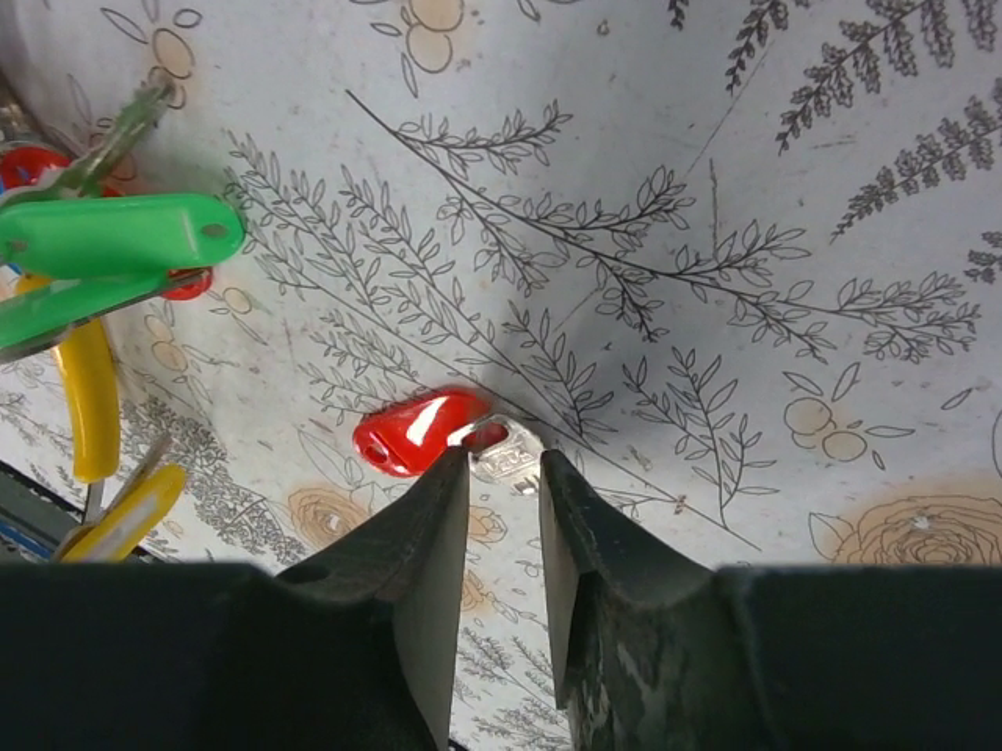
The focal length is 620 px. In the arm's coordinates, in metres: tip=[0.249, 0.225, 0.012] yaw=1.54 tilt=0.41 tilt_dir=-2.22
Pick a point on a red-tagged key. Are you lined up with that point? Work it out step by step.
Red-tagged key: pixel (401, 438)
Going straight down, the gripper lands at: (509, 447)
Offset right in the picture ≈ -0.030 m
Offset up in the picture ≈ -0.006 m
Picture right, in the arm's axes = (cos(yaw), sin(yaw)) = (cos(1.54), sin(1.54)) = (0.031, 1.000)
Picture up, in the arm's axes = (-sin(yaw), cos(yaw)) = (-1.000, 0.031)
Move = offset right · picture right + offset up · picture up = -0.030 · (0.031, 1.000) + (-0.006) · (-1.000, 0.031) = (0.005, -0.030) m
Goal = tip + move = (0.249, 0.225) + (0.005, -0.030) = (0.254, 0.195) m
Distance to move = √(0.005² + (-0.030)²) = 0.030 m
Lined up (within 0.02 m)? 0.030 ≥ 0.02, so no
